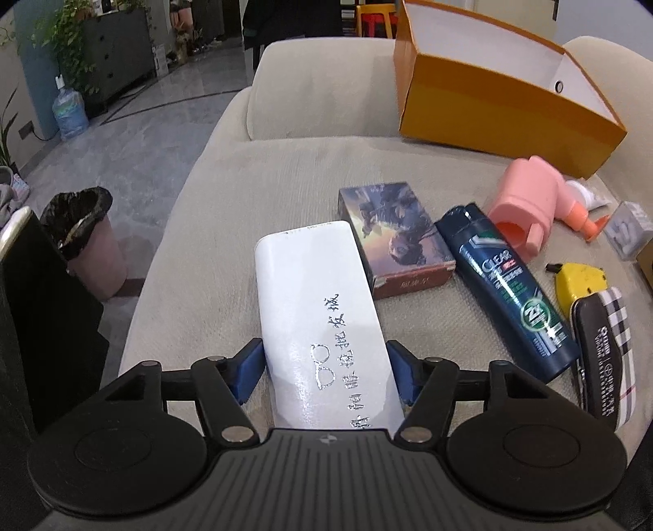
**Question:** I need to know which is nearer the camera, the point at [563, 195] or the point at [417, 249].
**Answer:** point at [417, 249]

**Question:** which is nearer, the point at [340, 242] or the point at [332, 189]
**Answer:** point at [340, 242]

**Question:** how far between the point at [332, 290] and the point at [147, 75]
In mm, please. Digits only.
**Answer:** 3872

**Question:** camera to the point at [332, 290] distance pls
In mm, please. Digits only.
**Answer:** 142

